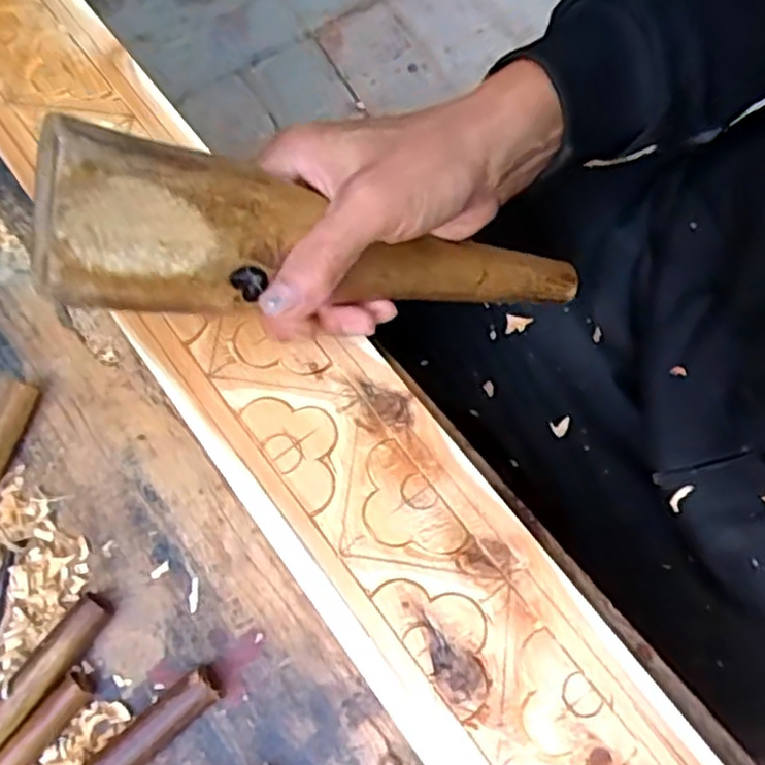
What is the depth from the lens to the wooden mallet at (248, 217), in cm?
33.3
